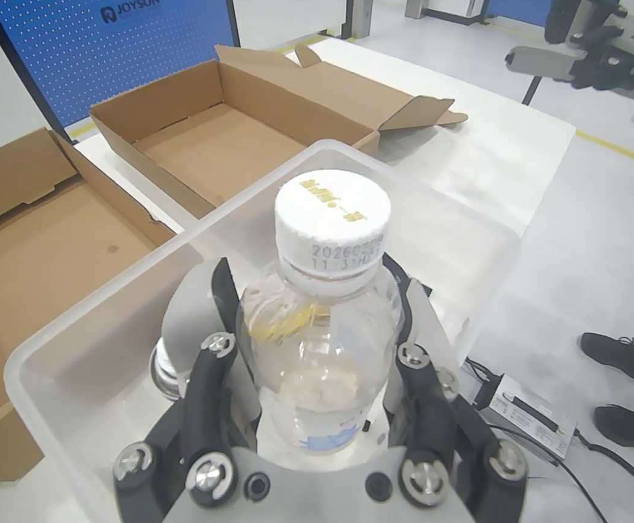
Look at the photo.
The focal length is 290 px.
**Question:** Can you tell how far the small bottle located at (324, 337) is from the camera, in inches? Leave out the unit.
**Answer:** 3.7

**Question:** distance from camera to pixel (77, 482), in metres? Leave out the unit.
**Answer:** 0.122

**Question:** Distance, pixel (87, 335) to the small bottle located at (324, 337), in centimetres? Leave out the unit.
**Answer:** 16.9

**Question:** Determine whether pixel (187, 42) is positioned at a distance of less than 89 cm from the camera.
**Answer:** No.

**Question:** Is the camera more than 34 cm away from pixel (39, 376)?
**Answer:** No.

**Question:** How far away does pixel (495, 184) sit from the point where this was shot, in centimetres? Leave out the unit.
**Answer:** 40.9

